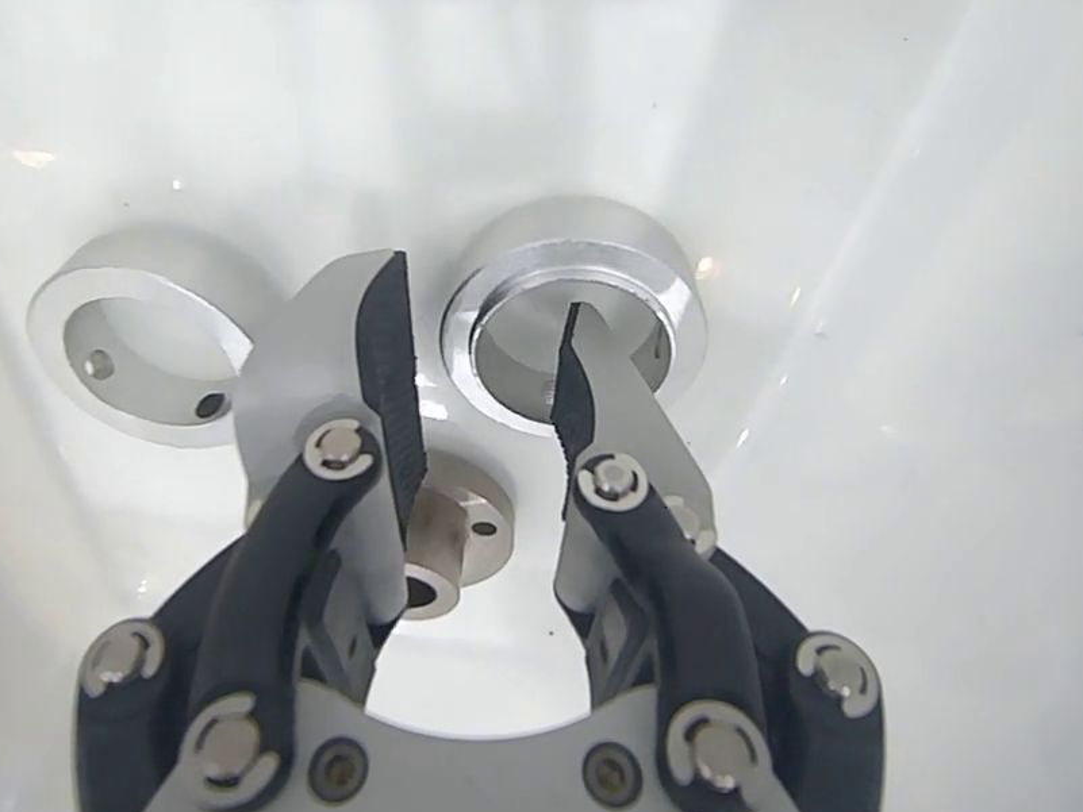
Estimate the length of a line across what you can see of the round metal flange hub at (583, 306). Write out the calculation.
Real span ≈ 4.9 cm
Edges: (441, 345), (693, 277)
Span in pixels = √((693 − 441)² + (345 − 277)²) = 261 px
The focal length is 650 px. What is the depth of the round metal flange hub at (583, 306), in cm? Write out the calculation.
Depth = focal length × real span / span in pixels = 650 × 4.9 / 261 = 12.2 cm
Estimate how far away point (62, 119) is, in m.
0.114
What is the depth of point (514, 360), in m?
0.140
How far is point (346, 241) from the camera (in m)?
0.127
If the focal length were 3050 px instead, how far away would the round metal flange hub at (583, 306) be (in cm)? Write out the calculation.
Depth = focal length × real span / span in pixels = 3050 × 4.9 / 261 = 57.3 cm
